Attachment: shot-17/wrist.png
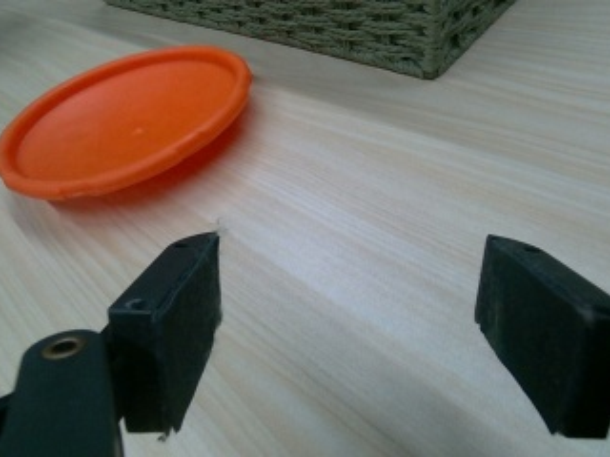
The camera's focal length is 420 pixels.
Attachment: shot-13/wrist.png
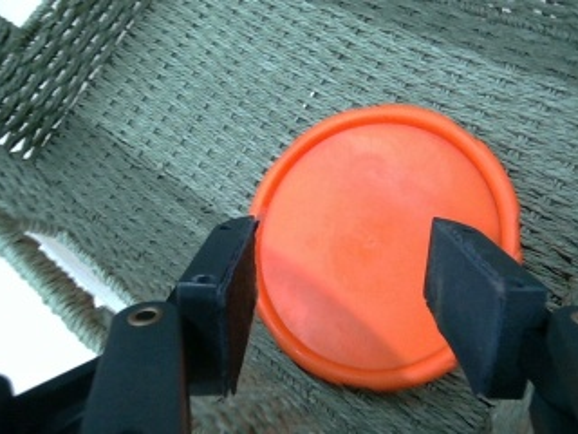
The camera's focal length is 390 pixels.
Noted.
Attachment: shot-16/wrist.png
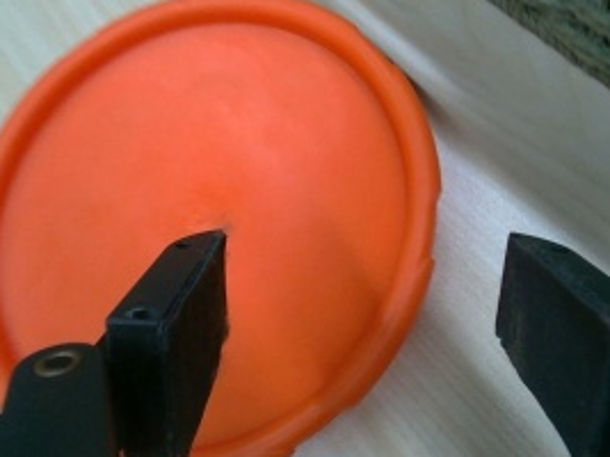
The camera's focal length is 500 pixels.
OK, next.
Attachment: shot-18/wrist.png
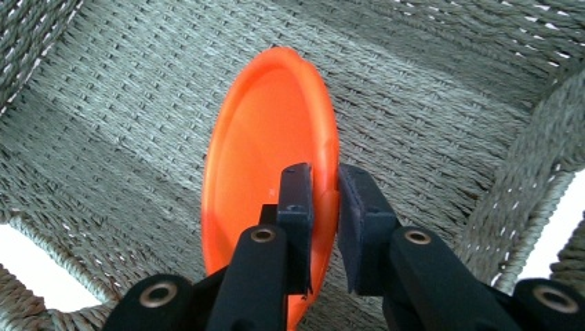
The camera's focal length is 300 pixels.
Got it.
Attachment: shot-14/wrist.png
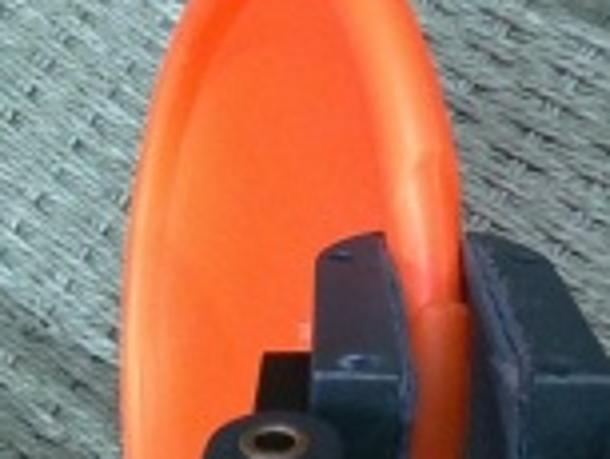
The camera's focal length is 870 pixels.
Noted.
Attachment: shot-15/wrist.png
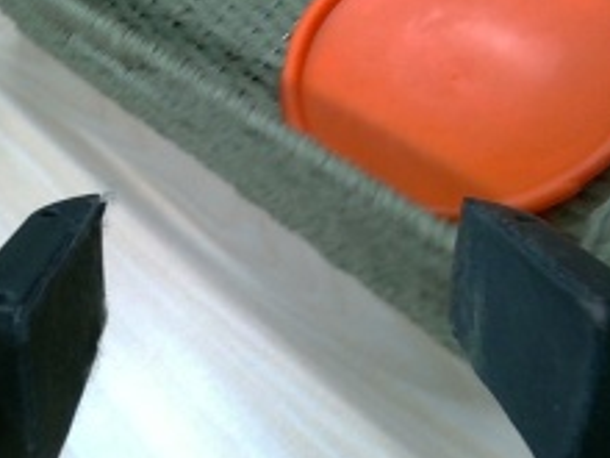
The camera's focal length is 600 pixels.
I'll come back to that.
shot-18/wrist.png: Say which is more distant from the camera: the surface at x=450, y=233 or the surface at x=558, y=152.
The surface at x=450, y=233 sits farther back.

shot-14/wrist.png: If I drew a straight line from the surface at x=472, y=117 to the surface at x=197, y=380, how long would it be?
I get 117 mm.

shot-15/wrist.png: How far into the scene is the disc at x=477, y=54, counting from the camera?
Somewhere near 261 mm.

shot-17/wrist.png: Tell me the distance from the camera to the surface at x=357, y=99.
I'd say 237 mm.

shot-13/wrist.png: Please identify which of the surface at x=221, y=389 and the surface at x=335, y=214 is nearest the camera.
The surface at x=221, y=389 is the nearer one.

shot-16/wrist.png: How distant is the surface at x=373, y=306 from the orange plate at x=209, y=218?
About 61 mm apart.

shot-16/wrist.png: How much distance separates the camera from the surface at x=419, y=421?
Approximately 132 mm.

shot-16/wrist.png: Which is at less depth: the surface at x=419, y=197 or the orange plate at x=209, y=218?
The surface at x=419, y=197 is closer to the camera.

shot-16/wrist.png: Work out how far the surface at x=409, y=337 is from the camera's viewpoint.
139 mm, roughly.

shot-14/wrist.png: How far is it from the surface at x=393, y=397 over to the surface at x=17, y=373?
215 mm

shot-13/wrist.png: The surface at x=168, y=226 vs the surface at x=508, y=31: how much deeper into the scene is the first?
Around 48 mm, I think.

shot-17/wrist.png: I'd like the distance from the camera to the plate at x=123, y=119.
I'd say 263 mm.

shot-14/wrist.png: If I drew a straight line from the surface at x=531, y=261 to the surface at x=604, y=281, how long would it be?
My estimate is 162 mm.

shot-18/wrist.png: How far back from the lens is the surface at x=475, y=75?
Looks like 208 mm.

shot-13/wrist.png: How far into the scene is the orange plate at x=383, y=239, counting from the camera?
209 mm from the camera.

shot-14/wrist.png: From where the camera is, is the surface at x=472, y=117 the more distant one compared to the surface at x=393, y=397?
yes

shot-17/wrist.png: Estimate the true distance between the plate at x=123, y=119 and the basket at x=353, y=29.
Best guess: 154 mm.

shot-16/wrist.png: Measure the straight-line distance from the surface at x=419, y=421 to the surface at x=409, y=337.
My estimate is 22 mm.

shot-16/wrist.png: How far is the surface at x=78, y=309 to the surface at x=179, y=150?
About 61 mm.

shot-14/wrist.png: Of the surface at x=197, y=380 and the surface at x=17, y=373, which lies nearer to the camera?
The closer one is the surface at x=197, y=380.

